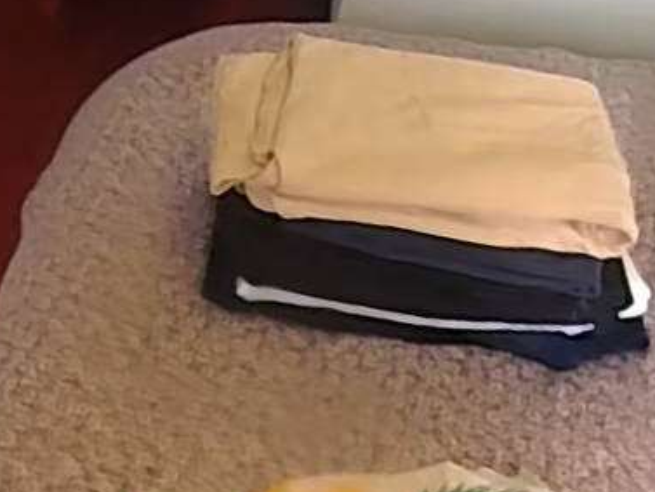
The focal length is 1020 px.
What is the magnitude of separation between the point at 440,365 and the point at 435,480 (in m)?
0.113

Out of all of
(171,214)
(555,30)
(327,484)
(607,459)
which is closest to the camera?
(327,484)

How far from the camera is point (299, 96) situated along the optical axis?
68.6cm

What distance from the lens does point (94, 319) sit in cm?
69.9

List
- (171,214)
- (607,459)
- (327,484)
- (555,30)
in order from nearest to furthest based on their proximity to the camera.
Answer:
(327,484)
(607,459)
(171,214)
(555,30)

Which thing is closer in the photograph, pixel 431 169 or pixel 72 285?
pixel 431 169

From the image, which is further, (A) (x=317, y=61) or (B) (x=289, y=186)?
(A) (x=317, y=61)

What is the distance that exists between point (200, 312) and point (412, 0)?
0.889 meters

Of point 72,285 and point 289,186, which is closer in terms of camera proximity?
point 289,186

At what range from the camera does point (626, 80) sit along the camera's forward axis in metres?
0.983

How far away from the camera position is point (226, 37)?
96.0 centimetres

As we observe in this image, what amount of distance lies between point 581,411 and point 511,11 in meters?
0.893

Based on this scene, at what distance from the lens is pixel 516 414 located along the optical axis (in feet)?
2.280

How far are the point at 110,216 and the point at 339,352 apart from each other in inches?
8.08

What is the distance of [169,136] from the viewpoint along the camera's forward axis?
2.736 feet

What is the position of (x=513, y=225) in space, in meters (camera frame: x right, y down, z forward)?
(0.119, -0.014, 0.660)

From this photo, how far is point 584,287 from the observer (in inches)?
26.86

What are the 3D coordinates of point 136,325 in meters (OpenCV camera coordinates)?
(-0.130, 0.054, 0.697)

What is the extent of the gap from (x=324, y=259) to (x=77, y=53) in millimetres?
1164

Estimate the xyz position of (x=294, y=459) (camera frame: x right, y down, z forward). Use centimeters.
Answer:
(-2.1, 13.2, 63.9)

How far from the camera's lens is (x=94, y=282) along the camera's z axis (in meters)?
0.722

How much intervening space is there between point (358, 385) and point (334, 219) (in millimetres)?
119

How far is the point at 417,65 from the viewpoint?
0.738 m
